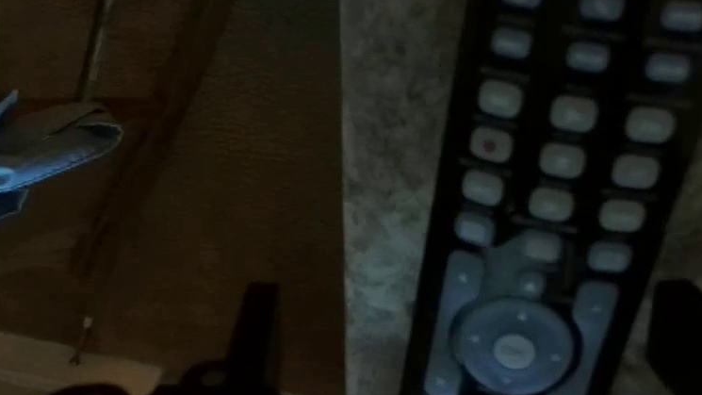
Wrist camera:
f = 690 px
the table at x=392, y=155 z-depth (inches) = 7.0
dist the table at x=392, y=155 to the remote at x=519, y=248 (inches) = 1.9
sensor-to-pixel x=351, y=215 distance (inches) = 7.4
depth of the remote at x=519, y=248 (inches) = 5.7
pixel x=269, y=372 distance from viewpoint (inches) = 4.9
